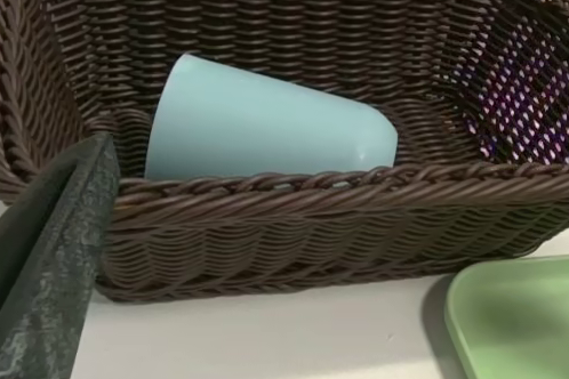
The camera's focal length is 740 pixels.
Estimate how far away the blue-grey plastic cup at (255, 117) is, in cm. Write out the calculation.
Physical size ≈ 10.2 cm
Endpoints: (154, 117), (384, 117)
Size in the image = 384 - 154 = 230 px
Depth = focal length × physical size / size in the image = 740 × 10.2 / 230 = 32.8 cm
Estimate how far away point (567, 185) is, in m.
0.293
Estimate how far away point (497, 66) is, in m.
0.441
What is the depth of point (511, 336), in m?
0.352
